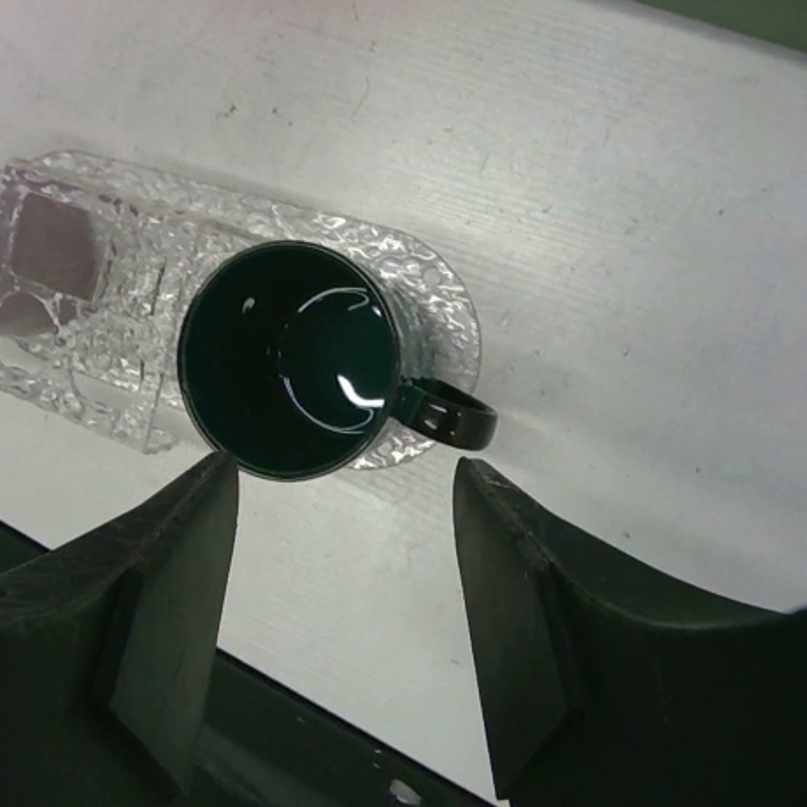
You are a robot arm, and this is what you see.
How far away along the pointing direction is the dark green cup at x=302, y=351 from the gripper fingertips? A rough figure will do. 15 centimetres
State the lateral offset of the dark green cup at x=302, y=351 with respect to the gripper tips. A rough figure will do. Left: 2 centimetres
